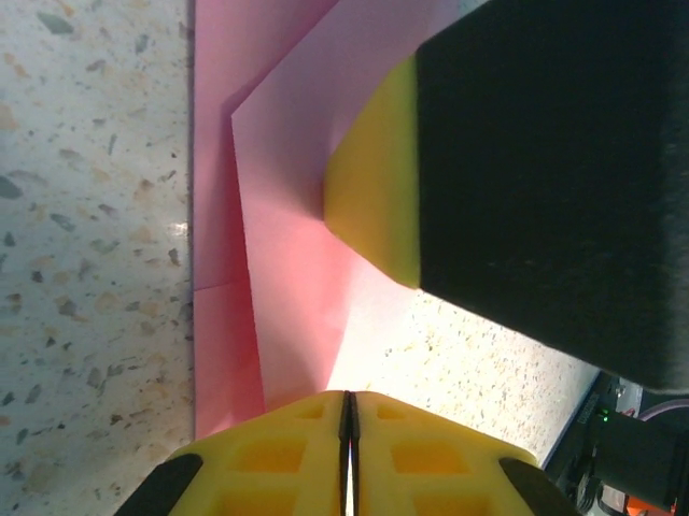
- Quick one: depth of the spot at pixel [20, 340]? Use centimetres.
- Approximately 6.7 cm.
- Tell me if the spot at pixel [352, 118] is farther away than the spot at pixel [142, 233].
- Yes.
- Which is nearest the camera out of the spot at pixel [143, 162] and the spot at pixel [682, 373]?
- It's the spot at pixel [682, 373].
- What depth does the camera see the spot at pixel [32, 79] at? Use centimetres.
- Roughly 6.3 cm from the viewpoint.
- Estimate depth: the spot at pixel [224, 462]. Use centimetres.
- Depth: 6.3 cm.
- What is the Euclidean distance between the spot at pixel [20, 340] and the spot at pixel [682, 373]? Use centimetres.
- About 9.3 cm apart.
